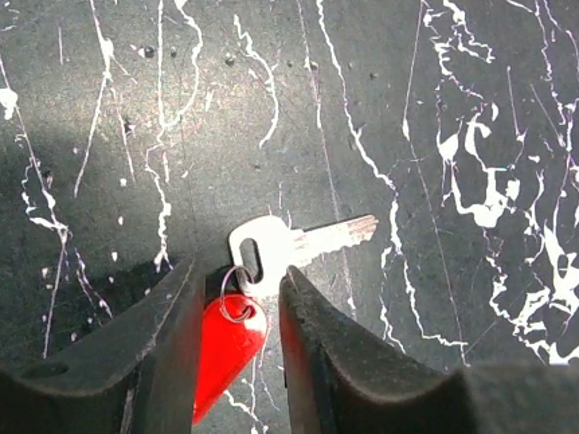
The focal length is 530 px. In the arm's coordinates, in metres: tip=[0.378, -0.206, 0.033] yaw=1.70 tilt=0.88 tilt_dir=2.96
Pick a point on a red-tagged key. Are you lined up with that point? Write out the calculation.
Red-tagged key: at (230, 344)
Going straight down, the gripper lands at: (221, 266)
Error right in the image ≈ 0.001 m
Error up in the image ≈ -0.023 m
Image right, in the arm's axes = (cos(yaw), sin(yaw)) = (cos(1.70), sin(1.70)) = (-0.129, 0.992)
Image up, in the arm's axes = (-sin(yaw), cos(yaw)) = (-0.992, -0.129)
Move = error right × image right + error up × image up = 0.001 × (-0.129, 0.992) + (-0.023) × (-0.992, -0.129) = (0.023, 0.004) m
Goal = tip + move = (0.378, -0.206) + (0.023, 0.004) = (0.401, -0.202) m
Length of the move = √(0.023² + 0.004²) = 0.023 m
Lined up (within 0.02 m)? 0.023 ≥ 0.02, so no
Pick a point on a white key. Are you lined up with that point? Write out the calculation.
White key: at (284, 247)
Going straight down, the gripper lands at: (221, 266)
Error right in the image ≈ 0.020 m
Error up in the image ≈ 0.005 m
Image right, in the arm's axes = (cos(yaw), sin(yaw)) = (cos(1.70), sin(1.70)) = (-0.129, 0.992)
Image up, in the arm's axes = (-sin(yaw), cos(yaw)) = (-0.992, -0.129)
Move = error right × image right + error up × image up = 0.020 × (-0.129, 0.992) + 0.005 × (-0.992, -0.129) = (-0.008, 0.019) m
Goal = tip + move = (0.378, -0.206) + (-0.008, 0.019) = (0.370, -0.187) m
Length of the move = √((-0.008)² + 0.019²) = 0.021 m
Lined up (within 0.02 m)? 0.021 ≥ 0.02, so no
